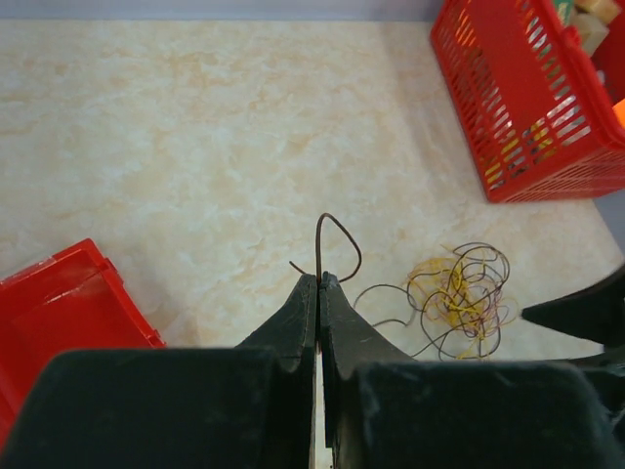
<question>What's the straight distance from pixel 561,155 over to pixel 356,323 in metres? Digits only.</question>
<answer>0.518</answer>
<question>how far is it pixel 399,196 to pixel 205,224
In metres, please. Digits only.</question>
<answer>0.296</answer>
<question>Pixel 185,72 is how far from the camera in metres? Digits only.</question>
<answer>0.570</answer>
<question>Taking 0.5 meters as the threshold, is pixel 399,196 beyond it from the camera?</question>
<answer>yes</answer>
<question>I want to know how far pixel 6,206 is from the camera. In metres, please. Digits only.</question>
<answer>0.438</answer>
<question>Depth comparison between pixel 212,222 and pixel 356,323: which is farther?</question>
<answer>pixel 212,222</answer>
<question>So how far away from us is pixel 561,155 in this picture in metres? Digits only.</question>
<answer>0.492</answer>
